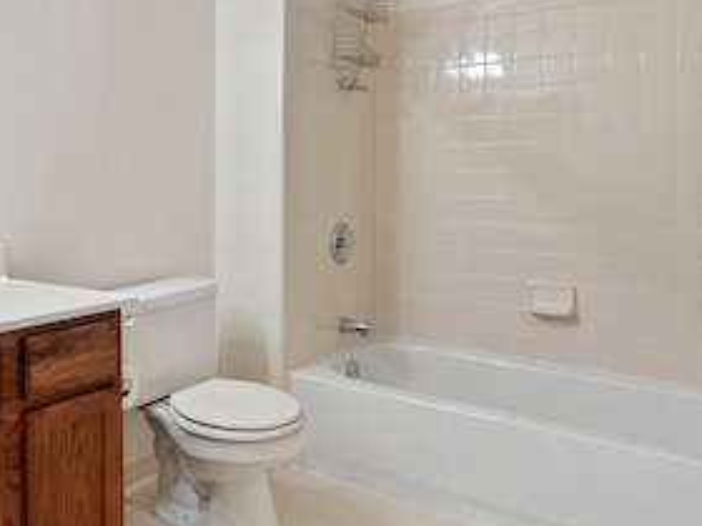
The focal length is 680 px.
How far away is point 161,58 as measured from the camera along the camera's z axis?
2.33 meters

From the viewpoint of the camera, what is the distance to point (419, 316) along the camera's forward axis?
10.3 ft

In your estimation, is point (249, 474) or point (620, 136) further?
point (620, 136)

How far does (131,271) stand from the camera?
227 centimetres

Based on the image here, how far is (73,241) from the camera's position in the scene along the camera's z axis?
204 centimetres

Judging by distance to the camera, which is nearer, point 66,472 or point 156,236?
point 66,472

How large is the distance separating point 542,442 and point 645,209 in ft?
3.38

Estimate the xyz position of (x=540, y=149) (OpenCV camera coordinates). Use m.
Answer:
(0.72, -0.46, 2.86)

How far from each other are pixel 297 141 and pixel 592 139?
113cm

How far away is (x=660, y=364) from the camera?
2752mm

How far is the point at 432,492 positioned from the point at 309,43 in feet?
5.49

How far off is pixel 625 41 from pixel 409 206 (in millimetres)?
1039

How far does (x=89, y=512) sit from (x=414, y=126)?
7.05ft

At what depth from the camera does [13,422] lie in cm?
130

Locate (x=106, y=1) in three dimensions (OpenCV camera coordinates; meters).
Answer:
(-0.80, -0.86, 2.07)

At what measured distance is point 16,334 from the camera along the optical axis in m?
1.30

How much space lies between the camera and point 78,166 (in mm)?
2035

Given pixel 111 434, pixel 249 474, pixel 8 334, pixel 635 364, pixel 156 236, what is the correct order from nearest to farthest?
pixel 8 334 < pixel 111 434 < pixel 249 474 < pixel 156 236 < pixel 635 364

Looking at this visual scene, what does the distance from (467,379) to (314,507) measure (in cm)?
96

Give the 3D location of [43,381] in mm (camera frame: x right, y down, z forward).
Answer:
(-645, 249, 1366)

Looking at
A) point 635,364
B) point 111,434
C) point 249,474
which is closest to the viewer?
point 111,434

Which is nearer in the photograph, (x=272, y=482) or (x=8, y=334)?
(x=8, y=334)

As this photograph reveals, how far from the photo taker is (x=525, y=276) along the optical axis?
293 cm
